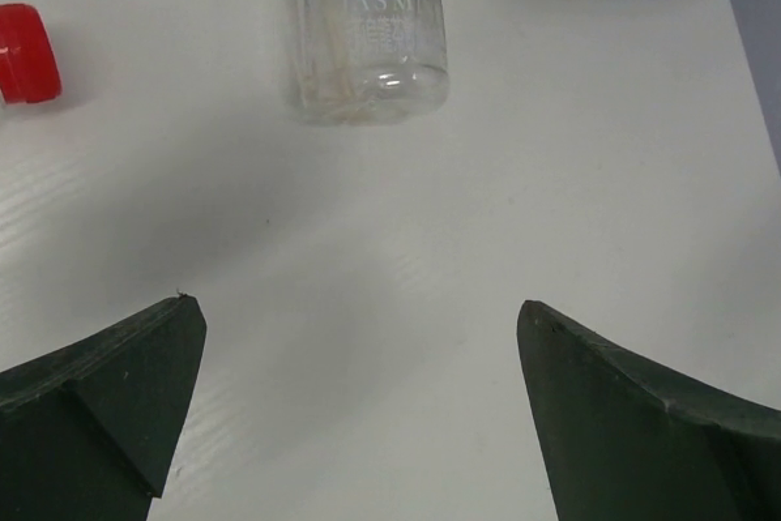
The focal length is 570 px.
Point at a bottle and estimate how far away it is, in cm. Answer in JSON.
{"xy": [374, 78], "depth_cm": 22.4}
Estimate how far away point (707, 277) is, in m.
0.418
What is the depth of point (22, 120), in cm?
21.8
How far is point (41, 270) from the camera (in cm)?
22.2
